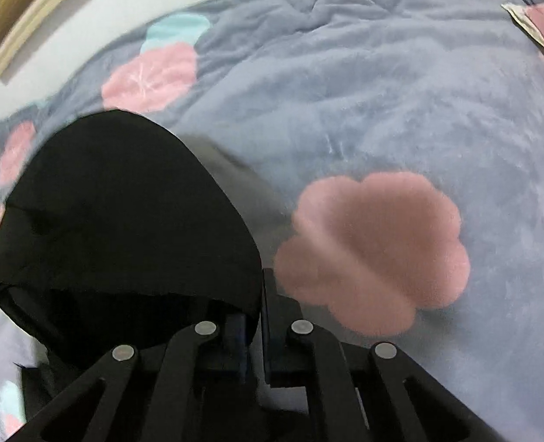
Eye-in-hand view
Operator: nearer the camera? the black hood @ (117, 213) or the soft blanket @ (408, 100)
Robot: Should be the black hood.
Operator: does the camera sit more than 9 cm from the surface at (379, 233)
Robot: Yes
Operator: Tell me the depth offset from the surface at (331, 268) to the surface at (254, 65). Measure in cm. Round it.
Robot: It's 11 cm deeper.
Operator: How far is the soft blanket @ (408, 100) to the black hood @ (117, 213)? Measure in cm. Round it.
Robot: It comes to 28 cm.
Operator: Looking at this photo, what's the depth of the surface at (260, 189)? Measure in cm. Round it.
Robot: 25 cm or so.
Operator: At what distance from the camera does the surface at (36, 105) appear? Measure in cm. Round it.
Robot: Roughly 53 cm.
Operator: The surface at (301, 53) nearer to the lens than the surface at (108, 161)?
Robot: No
